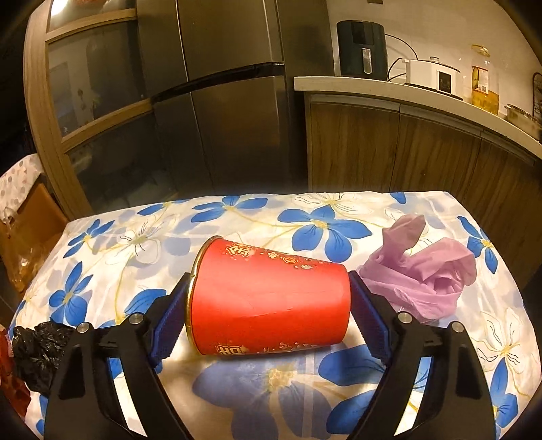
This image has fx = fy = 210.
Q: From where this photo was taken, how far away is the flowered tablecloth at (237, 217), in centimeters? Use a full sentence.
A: From where the picture was taken, the flowered tablecloth at (237, 217) is about 24.1 cm away.
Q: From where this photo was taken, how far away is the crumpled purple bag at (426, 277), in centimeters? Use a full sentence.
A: From where the picture was taken, the crumpled purple bag at (426, 277) is about 10.5 cm away.
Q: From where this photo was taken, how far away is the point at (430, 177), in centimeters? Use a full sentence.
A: From where the picture was taken, the point at (430, 177) is about 52.3 cm away.
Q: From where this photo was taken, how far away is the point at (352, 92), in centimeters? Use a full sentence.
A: From where the picture was taken, the point at (352, 92) is about 50.1 cm away.
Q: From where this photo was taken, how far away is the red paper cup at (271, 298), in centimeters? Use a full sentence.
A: From where the picture was taken, the red paper cup at (271, 298) is about 9.6 cm away.
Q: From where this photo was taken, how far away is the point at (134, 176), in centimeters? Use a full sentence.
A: From where the picture was taken, the point at (134, 176) is about 93.3 cm away.
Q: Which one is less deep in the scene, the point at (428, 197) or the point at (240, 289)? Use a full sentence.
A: Comparing the point at (428, 197) with the point at (240, 289), the nearer to the camera is the point at (240, 289).
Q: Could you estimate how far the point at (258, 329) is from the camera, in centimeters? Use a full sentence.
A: The point at (258, 329) lies at roughly 9.2 cm from the camera.
